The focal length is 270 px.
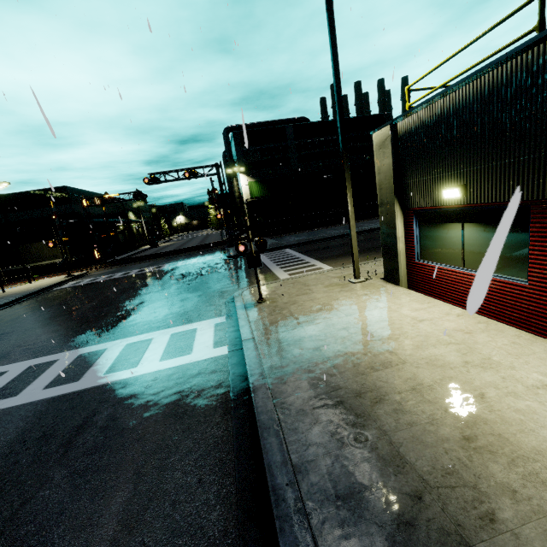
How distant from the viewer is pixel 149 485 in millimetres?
3717

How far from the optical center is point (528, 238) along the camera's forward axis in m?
5.16

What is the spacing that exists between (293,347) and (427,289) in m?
4.56

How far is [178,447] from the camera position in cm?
427

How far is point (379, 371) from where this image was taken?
4840 mm

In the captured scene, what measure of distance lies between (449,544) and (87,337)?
36.9 feet

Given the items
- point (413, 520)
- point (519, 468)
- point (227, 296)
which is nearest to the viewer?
point (413, 520)

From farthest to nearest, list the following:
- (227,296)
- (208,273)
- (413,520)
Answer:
(208,273), (227,296), (413,520)

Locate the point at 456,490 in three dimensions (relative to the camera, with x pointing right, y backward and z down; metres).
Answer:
(1.86, -2.78, 2.20)

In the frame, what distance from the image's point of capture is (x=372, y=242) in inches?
771

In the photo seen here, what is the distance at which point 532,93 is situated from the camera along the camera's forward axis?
4531 millimetres

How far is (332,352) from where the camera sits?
570 cm

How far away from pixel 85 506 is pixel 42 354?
7.59 metres

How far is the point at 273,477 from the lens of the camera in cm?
322

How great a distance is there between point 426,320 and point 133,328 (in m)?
9.48

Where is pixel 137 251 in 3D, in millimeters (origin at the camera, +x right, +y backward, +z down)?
(-25218, -50594, -4032)

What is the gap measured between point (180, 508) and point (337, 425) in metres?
2.21

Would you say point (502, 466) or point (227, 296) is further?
point (227, 296)

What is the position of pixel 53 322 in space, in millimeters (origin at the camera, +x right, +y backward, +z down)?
(-10253, -12742, 2290)

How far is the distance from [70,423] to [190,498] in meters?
3.42

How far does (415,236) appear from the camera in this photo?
8.05 m

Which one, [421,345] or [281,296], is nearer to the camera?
[421,345]

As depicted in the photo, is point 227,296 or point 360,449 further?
point 227,296
